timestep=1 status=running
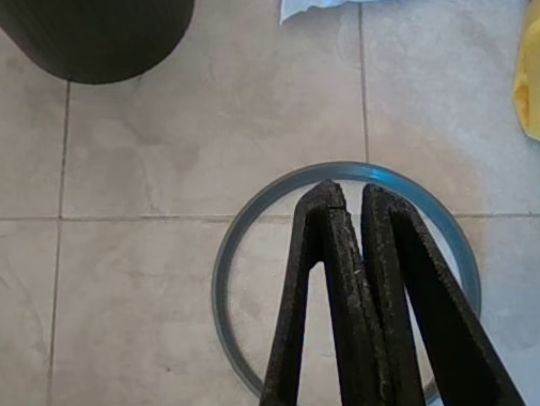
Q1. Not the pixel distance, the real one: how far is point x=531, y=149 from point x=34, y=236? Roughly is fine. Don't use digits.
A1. Four hundred ninety-nine millimetres

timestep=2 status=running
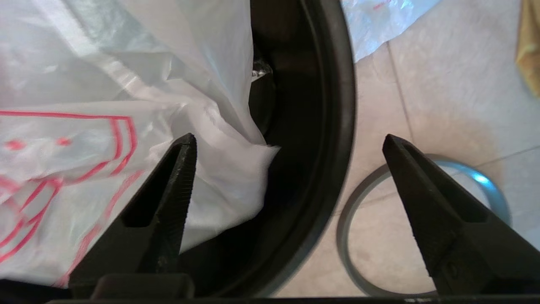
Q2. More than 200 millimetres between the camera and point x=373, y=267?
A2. Yep

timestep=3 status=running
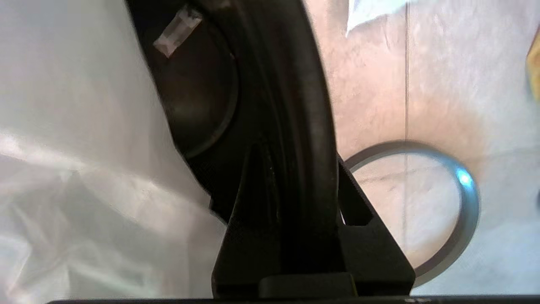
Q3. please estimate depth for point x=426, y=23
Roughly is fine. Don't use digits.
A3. Three hundred four millimetres

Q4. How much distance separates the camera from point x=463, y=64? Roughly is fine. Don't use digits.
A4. Three hundred twenty-five millimetres

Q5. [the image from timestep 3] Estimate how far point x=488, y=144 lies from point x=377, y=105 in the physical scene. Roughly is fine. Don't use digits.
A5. One hundred seventy-eight millimetres

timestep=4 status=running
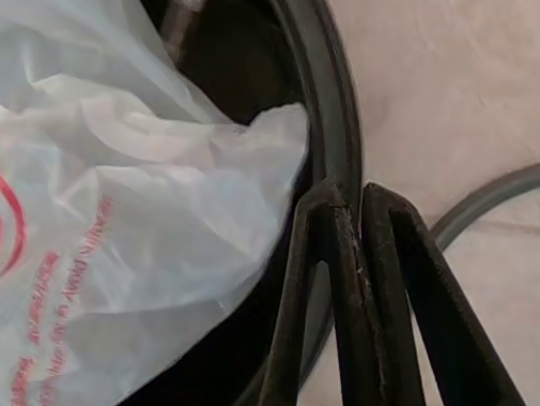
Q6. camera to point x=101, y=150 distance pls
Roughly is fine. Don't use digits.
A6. One hundred ninety-one millimetres

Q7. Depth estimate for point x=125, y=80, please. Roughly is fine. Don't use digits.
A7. One hundred ninety-eight millimetres

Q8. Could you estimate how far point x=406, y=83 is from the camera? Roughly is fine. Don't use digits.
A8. Four hundred thirty-eight millimetres

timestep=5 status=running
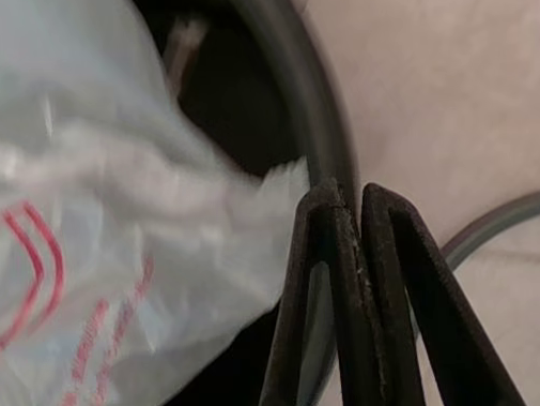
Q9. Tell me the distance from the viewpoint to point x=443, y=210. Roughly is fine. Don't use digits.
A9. Four hundred forty-five millimetres

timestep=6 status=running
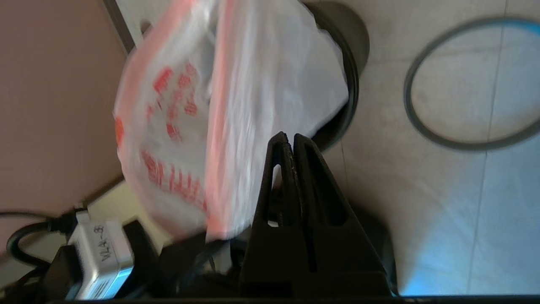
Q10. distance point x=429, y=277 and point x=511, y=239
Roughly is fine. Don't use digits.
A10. Two hundred fifty-two millimetres

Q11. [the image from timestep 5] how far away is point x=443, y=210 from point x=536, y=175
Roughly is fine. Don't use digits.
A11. Sixty-three millimetres

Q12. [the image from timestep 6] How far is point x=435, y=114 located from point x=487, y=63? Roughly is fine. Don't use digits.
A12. One hundred twenty-three millimetres

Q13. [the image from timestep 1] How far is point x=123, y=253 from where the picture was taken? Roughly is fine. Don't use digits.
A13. Six hundred seventy-two millimetres

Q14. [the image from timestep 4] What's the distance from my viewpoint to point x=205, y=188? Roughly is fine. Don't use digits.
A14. One hundred eighty-eight millimetres

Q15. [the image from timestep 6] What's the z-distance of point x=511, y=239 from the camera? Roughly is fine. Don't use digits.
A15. Six hundred twenty-six millimetres

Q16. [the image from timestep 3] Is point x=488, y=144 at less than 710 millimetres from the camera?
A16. Yep

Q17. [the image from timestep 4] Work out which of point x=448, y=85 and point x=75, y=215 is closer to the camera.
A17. Point x=75, y=215

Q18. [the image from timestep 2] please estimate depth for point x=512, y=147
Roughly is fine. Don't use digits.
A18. Three hundred eighty-five millimetres

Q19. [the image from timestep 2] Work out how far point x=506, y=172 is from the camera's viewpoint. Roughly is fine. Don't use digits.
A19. Three hundred ninety-four millimetres

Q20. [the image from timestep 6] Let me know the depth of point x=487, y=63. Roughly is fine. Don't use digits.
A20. Four hundred eighty-four millimetres

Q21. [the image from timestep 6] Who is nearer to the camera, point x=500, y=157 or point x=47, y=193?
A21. Point x=500, y=157

